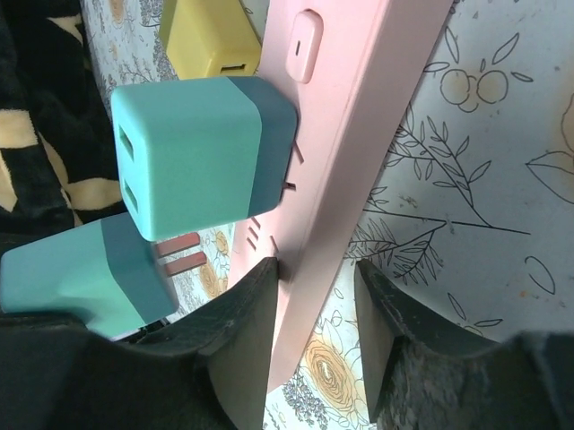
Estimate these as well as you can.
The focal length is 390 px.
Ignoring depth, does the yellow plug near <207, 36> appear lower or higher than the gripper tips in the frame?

In the frame, the yellow plug near <207, 36> appears higher than the gripper tips.

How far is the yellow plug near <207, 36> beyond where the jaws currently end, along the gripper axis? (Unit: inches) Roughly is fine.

The yellow plug near <207, 36>: 3in.

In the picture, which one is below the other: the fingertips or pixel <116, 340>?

Pixel <116, 340> appears below the fingertips in the picture.

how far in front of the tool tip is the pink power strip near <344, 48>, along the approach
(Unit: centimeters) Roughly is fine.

About 1cm.

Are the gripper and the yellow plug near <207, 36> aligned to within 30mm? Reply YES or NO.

NO

